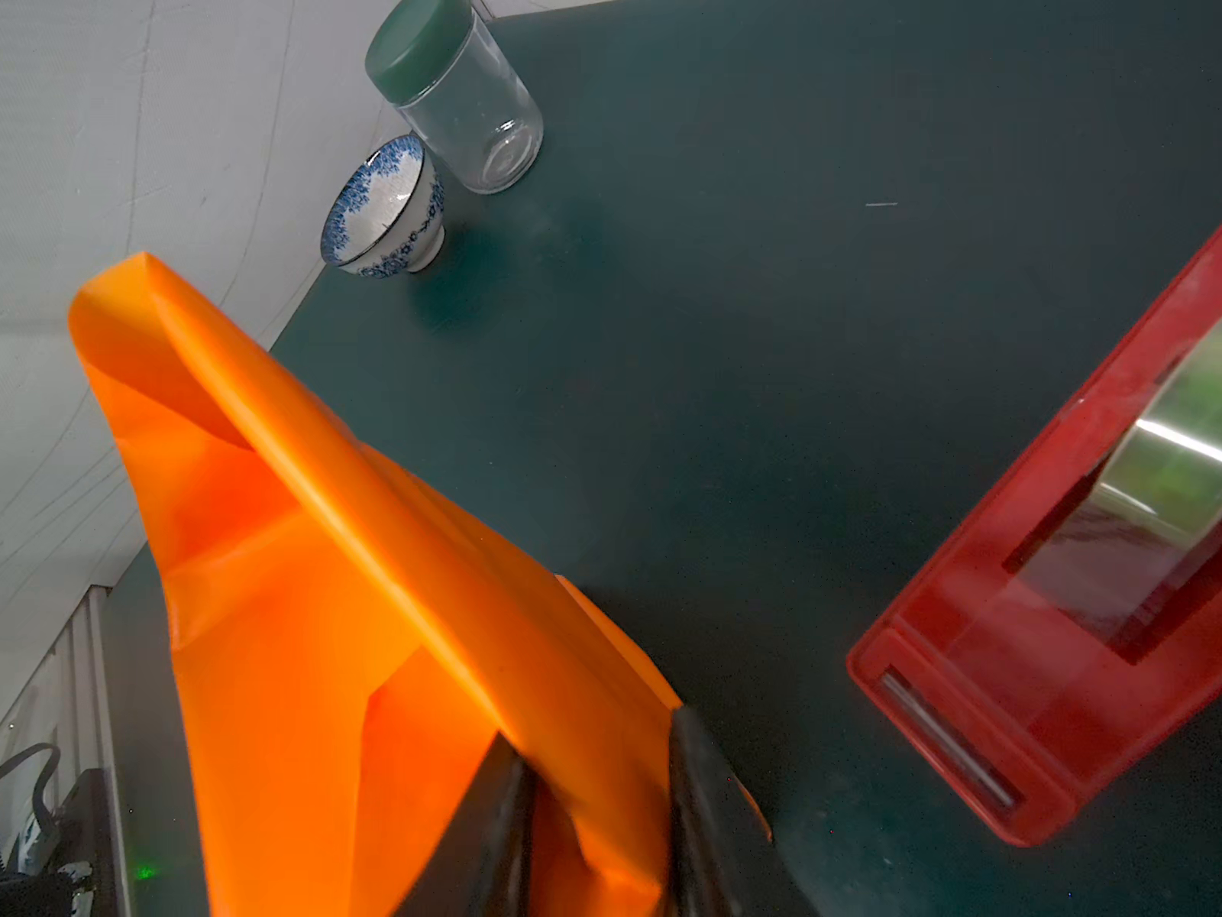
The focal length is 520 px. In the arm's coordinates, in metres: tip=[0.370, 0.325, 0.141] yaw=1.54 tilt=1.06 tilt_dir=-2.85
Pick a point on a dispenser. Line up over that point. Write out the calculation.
Dispenser: pixel (1082, 604)
Going straight down, the gripper lands at: (761, 742)
Error right in the picture ≈ 0.091 m
Error up in the picture ≈ 0.024 m
Picture right, in the arm's axes = (cos(yaw), sin(yaw)) = (cos(1.54), sin(1.54)) = (0.031, 1.000)
Picture up, in the arm's axes = (-sin(yaw), cos(yaw)) = (-1.000, 0.031)
Move = error right × picture right + error up × picture up = 0.091 × (0.031, 1.000) + 0.024 × (-1.000, 0.031) = (-0.021, 0.092) m
Target = tip + move = (0.370, 0.325) + (-0.021, 0.092) = (0.349, 0.417) m
Length of the move = √((-0.021)² + 0.092²) = 0.094 m
Lined up before moving (within 0.02 m)? 0.094 ≥ 0.02, so no
